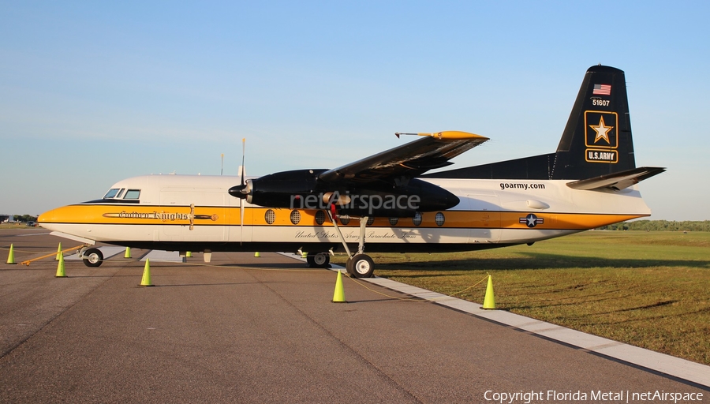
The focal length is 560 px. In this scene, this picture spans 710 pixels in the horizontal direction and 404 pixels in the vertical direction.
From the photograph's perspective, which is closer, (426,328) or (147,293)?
(426,328)

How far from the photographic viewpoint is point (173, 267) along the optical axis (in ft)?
68.3

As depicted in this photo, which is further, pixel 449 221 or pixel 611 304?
pixel 449 221

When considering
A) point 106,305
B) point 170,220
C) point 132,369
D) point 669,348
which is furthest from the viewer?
point 170,220

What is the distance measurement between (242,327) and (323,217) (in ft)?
34.0

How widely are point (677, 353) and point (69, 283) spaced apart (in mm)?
14167

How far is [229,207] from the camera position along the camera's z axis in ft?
63.0

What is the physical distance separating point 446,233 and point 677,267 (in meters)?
11.3

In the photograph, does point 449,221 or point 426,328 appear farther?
point 449,221

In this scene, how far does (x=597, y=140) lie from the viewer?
70.7 feet

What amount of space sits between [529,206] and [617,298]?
6688 mm

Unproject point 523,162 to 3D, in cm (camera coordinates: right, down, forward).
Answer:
(657, -152, 2175)

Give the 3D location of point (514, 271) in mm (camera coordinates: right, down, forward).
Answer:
(6354, 2746, 22188)

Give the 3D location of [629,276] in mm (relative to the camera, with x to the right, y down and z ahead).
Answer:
(9811, 2660, 19906)

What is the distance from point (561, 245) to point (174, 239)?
38.1 meters

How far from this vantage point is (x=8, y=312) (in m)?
10.2

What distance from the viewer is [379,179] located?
1798 cm

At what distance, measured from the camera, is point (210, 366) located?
679 cm

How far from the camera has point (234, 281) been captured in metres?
16.5

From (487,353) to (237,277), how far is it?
36.8ft

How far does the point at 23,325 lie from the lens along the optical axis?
9.04 metres

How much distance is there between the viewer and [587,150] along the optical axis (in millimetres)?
21594

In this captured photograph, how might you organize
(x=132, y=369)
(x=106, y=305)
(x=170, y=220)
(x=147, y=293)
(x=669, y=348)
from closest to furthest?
(x=132, y=369) → (x=669, y=348) → (x=106, y=305) → (x=147, y=293) → (x=170, y=220)
